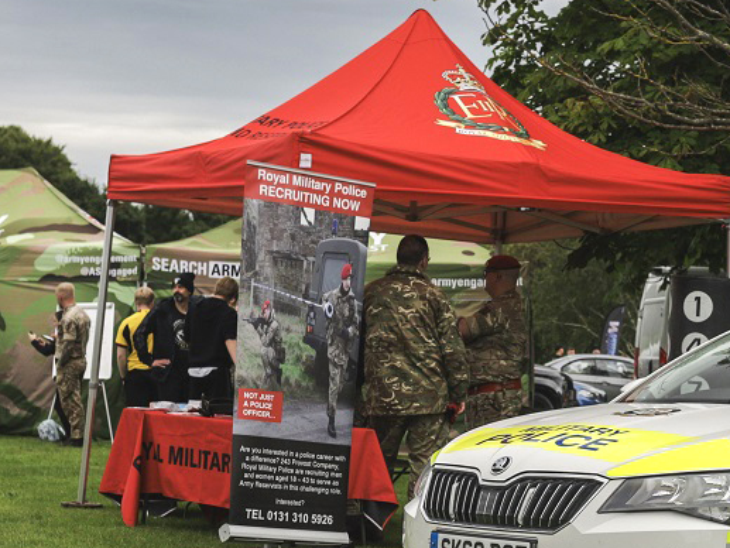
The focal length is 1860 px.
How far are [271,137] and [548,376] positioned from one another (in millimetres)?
21586

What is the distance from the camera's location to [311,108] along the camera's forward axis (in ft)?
43.6

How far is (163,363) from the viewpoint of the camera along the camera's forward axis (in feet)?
53.6

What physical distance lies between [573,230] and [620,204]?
3.58m

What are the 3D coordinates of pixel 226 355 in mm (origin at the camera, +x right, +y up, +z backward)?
(-1085, -643, -14812)

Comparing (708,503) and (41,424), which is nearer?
(708,503)

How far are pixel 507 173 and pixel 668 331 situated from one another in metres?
2.18

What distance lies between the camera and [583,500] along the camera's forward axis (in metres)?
7.36

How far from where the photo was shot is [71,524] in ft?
43.4

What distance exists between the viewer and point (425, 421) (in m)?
12.4

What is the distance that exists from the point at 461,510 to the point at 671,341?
634cm

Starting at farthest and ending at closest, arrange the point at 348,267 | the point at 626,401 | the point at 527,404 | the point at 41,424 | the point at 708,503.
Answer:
the point at 41,424, the point at 527,404, the point at 348,267, the point at 626,401, the point at 708,503

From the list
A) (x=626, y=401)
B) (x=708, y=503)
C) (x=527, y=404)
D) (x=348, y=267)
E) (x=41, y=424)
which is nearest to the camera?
(x=708, y=503)

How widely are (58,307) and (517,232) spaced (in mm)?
7123

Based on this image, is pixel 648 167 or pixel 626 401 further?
pixel 648 167

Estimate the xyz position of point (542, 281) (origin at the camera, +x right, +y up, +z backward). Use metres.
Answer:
(6.76, -0.28, -70.60)

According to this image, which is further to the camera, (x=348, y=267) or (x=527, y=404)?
(x=527, y=404)

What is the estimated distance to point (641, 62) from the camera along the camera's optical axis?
1358 cm

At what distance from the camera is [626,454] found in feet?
24.4

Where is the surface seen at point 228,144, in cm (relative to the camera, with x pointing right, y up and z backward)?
(-91, 87, -1275)

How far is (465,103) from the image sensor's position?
528 inches

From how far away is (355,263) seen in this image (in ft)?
38.5

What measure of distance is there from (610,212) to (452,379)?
1.93m
